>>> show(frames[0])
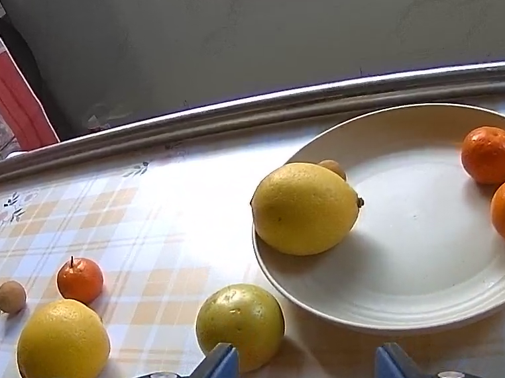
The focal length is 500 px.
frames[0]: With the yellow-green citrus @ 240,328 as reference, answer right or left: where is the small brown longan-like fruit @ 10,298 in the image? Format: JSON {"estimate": "left"}
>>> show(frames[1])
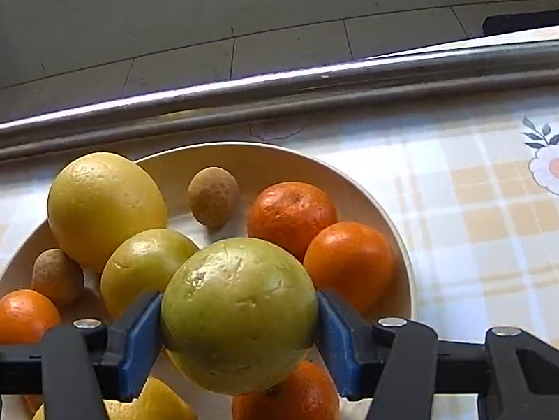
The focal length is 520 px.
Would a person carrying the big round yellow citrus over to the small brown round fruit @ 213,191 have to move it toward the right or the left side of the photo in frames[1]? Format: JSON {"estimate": "right"}
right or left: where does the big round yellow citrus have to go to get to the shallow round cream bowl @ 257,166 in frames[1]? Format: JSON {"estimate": "right"}
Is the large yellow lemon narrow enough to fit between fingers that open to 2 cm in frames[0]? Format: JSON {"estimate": false}
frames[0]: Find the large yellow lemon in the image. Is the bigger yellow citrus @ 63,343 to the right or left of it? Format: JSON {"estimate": "left"}
